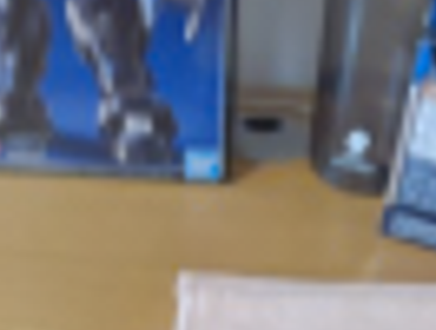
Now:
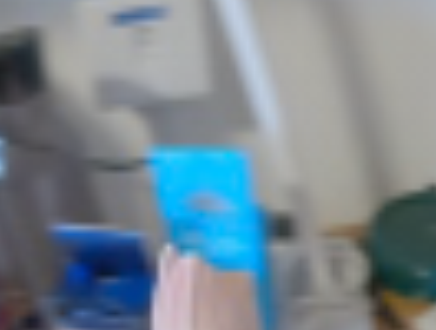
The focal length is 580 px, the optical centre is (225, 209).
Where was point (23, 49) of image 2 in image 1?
out of view
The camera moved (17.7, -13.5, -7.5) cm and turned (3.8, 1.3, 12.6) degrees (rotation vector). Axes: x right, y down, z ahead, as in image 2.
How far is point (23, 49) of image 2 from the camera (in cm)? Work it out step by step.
Match in image 1: out of view, so can't triangulate
Depth by eye ≈ 31.0 cm
